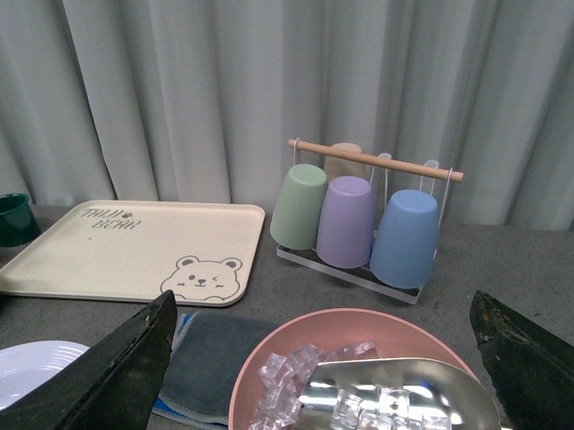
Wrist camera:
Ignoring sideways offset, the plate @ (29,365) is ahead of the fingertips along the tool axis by 7.0 in.
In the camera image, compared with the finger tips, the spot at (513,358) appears lower.
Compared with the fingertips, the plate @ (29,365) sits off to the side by 11.5 in to the left.
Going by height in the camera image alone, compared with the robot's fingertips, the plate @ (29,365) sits lower.
